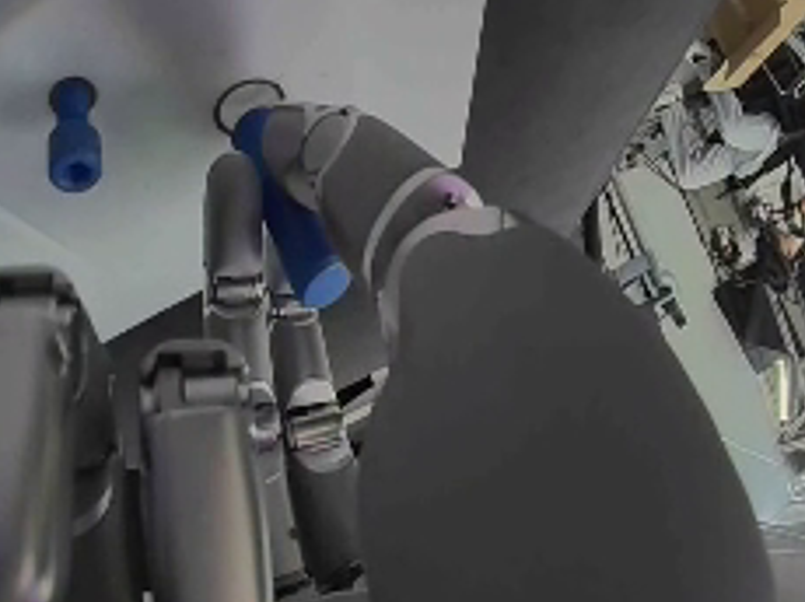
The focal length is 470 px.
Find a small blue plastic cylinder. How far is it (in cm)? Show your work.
Location: (75, 145)
Edges: (77, 78), (77, 190)
Apparent size = 190 - 78 = 112 px
True size ~ 2.2 cm
Distance = focal length * true size / apparent size = 470 * 2.2 / 112 = 9.2 cm
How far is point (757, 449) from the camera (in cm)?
264.2
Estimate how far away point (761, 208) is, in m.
2.421
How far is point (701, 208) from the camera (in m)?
2.661
